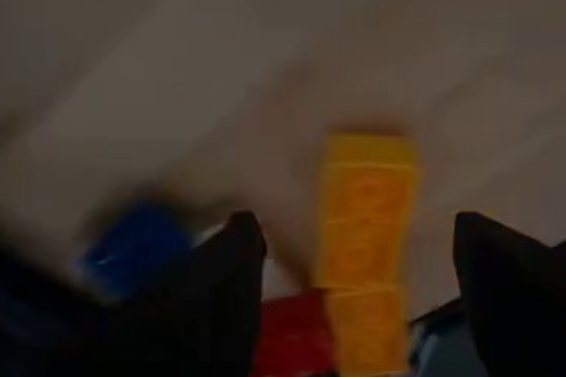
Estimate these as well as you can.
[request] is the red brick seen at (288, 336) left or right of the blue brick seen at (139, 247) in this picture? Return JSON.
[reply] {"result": "right"}
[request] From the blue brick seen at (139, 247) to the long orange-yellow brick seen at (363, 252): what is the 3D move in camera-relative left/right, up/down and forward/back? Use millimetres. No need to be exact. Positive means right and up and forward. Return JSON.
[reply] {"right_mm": 90, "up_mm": -1, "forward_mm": -2}
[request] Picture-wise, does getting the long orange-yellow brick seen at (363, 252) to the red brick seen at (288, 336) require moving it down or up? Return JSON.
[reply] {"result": "down"}
